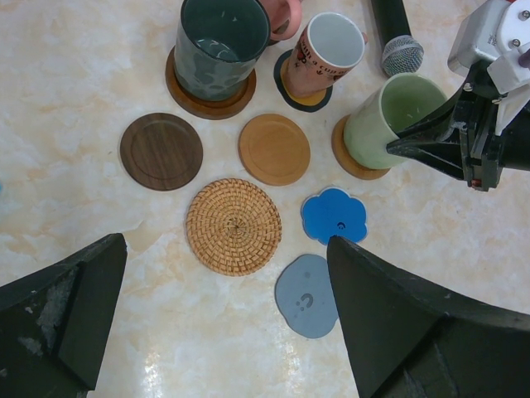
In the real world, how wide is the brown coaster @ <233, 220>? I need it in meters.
about 0.106 meters

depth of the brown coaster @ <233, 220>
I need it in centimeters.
about 39.5 centimeters

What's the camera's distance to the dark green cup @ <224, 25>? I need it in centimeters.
about 39.0 centimeters

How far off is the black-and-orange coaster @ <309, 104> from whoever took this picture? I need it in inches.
about 18.1 inches

